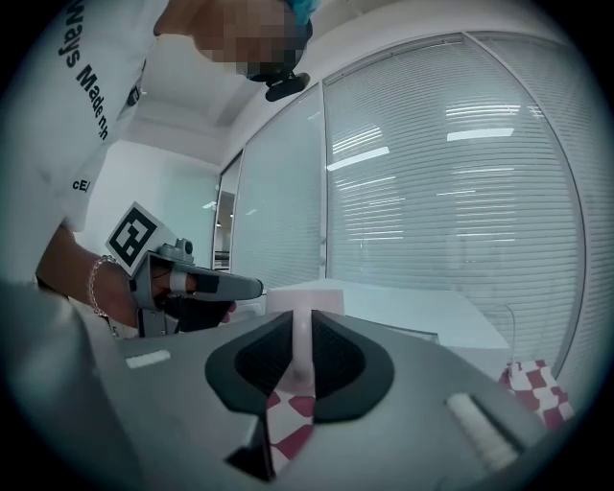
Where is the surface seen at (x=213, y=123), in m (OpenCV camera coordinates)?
(-1.957, -2.511, 2.180)

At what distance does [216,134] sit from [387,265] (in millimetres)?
3678

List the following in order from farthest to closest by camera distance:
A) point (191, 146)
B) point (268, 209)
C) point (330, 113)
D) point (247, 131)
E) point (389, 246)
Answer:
point (191, 146), point (247, 131), point (268, 209), point (330, 113), point (389, 246)

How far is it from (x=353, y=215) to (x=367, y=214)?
0.213ft

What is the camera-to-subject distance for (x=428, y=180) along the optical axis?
0.421 meters

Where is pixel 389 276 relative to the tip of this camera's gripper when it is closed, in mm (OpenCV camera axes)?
(317, 72, 387)

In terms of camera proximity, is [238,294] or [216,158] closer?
[238,294]

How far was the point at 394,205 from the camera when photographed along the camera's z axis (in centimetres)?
50.2

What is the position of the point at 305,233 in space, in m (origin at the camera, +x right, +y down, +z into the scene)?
(-0.010, -0.055, 0.791)

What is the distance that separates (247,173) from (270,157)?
0.472 meters

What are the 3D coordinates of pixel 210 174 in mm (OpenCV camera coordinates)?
(-1807, -1298, 2262)

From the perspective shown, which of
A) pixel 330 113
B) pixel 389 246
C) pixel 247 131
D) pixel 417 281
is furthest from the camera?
pixel 247 131

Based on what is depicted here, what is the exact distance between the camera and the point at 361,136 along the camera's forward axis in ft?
1.989

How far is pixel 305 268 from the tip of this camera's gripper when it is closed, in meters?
0.670

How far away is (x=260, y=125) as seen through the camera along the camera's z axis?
1.414 meters

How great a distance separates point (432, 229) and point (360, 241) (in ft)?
0.909

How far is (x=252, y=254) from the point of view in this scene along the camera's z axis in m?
1.195

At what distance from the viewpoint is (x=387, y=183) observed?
52.4cm

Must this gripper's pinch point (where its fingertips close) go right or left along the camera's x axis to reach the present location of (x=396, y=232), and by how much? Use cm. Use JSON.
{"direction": "right", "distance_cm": 34.2}

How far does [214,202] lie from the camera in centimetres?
235.1

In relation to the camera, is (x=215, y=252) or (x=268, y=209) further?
(x=215, y=252)

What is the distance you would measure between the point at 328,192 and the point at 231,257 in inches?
53.72

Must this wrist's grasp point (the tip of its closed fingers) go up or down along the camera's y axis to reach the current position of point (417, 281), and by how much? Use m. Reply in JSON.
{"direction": "down", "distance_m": 0.081}

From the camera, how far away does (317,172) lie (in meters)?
0.768

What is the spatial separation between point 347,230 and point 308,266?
0.283m

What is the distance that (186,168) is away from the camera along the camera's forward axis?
1.946 meters

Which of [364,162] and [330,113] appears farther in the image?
[330,113]
